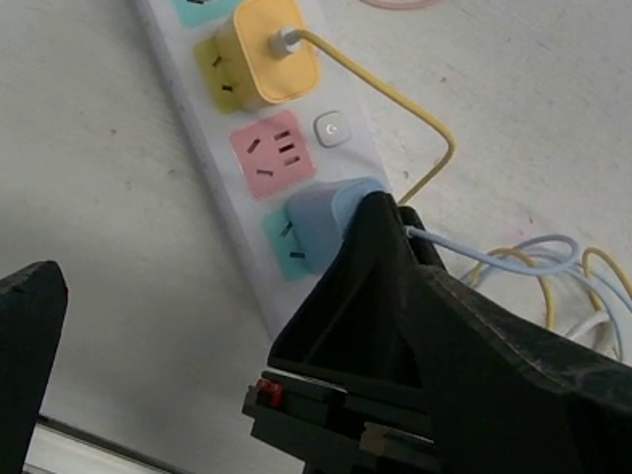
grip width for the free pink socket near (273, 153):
34 millimetres.
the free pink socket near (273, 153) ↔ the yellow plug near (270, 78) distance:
48 millimetres.
